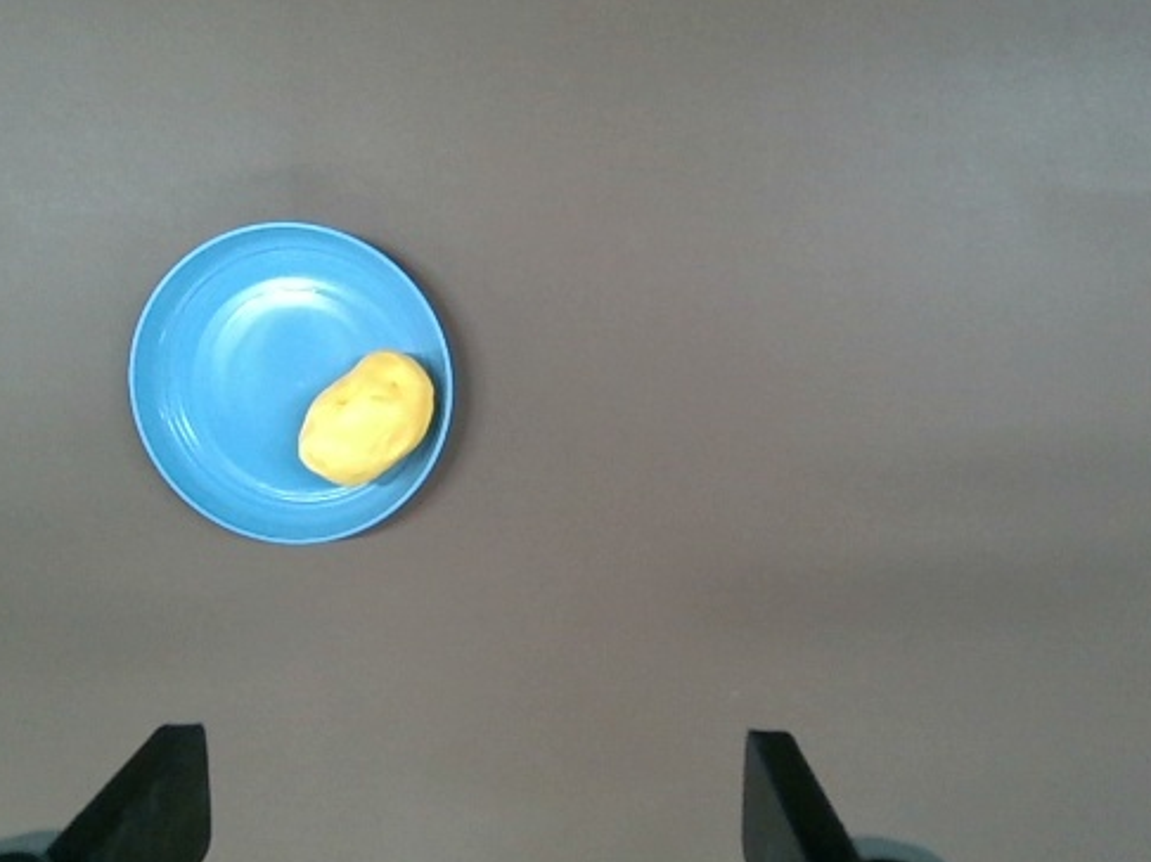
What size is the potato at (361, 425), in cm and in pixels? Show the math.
Physical size ≈ 8.8 cm
Opposite edges: (308, 468), (424, 375)
Apparent size = √((424 - 308)² + (468 - 375)²) = 149 px
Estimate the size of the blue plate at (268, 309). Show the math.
Physical size ≈ 20.1 cm
Opposite edges: (131, 383), (453, 383)
Apparent size = 453 - 131 = 322 px
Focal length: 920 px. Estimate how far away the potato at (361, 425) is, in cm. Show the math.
Distance = focal length × physical size / apparent size = 920 × 8.8 / 149 = 54.3 cm
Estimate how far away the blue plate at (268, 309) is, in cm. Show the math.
Distance = focal length × physical size / apparent size = 920 × 20.1 / 322 = 57.4 cm
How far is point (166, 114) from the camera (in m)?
0.564
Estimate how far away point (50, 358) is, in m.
0.587
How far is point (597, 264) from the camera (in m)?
0.574
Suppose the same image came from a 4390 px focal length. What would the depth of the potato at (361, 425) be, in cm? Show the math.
Distance = focal length × physical size / apparent size = 4390 × 8.8 / 149 = 259.3 cm
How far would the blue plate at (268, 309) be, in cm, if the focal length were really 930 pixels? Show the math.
Distance = focal length × physical size / apparent size = 930 × 20.1 / 322 = 58.1 cm
